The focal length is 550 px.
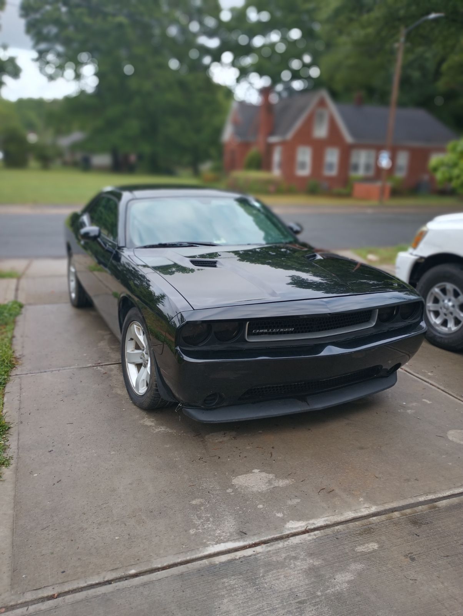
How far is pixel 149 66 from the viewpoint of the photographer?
5219 centimetres

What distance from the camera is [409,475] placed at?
3.23 meters

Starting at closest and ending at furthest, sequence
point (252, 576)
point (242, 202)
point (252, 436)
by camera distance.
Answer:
1. point (252, 576)
2. point (252, 436)
3. point (242, 202)

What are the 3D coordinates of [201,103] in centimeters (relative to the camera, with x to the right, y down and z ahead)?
(-301, -2033, 5528)

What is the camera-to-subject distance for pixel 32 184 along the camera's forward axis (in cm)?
3556

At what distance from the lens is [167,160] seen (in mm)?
59469

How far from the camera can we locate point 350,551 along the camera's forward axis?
2.61 metres

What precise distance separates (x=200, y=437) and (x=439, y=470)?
1.48m

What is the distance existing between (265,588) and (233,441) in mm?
1265

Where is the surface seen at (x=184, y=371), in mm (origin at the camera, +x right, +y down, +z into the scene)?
(-272, 362, 3178)

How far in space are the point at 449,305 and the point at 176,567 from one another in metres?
3.82

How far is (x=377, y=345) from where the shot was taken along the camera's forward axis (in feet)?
11.9

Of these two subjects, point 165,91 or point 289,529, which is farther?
point 165,91

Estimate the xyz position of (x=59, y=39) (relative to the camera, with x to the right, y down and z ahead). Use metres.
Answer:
(-9.50, -14.86, 30.67)

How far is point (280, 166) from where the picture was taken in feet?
116

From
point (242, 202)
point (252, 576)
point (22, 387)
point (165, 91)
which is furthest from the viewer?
point (165, 91)

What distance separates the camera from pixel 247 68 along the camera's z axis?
44.1m

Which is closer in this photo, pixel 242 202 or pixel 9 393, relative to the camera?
pixel 9 393

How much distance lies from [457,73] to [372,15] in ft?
27.9

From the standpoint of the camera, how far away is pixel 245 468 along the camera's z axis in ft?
10.7

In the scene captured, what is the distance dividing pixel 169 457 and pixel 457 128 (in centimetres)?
5041

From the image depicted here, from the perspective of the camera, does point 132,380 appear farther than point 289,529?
Yes

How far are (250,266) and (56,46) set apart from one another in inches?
1429
